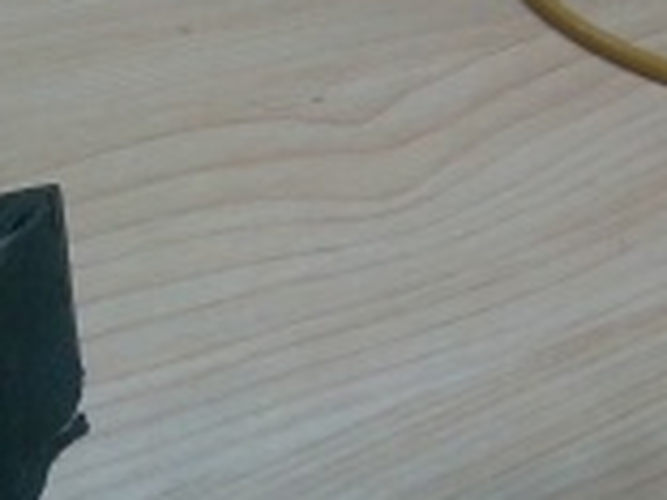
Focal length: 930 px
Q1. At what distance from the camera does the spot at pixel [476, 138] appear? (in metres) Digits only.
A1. 0.224

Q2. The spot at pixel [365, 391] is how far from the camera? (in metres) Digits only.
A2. 0.178

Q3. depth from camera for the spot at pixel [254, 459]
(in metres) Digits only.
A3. 0.169

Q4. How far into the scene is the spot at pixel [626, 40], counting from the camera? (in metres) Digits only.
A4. 0.248

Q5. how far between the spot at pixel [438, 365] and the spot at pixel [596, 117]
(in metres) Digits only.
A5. 0.086

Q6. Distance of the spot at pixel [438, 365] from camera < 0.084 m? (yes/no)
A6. no

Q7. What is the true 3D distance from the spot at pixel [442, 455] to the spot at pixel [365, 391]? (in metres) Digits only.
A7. 0.019

